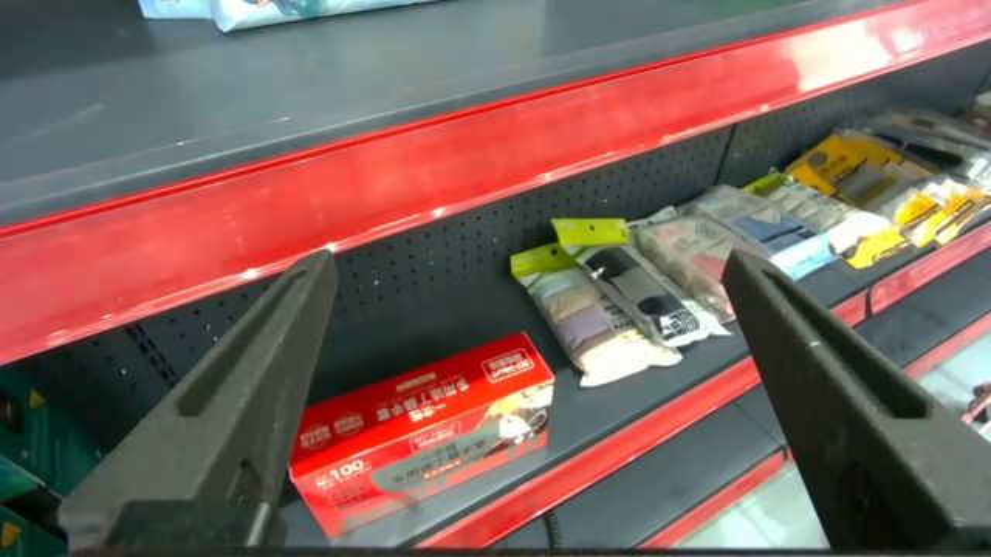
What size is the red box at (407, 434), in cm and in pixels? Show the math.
Actual span ≈ 24.3 cm
Edges: (294, 485), (550, 371)
Span in pixels = √((550 − 294)² + (485 − 371)²) = 280 px
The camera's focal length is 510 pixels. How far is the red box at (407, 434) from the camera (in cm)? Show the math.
Depth = focal length × actual span ÷ span in pixels = 510 × 24.3 ÷ 280 = 44.3 cm
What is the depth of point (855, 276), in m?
0.750
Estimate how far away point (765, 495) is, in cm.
101.3
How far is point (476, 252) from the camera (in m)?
0.737
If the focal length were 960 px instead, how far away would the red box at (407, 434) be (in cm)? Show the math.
Depth = focal length × actual span ÷ span in pixels = 960 × 24.3 ÷ 280 = 83.3 cm
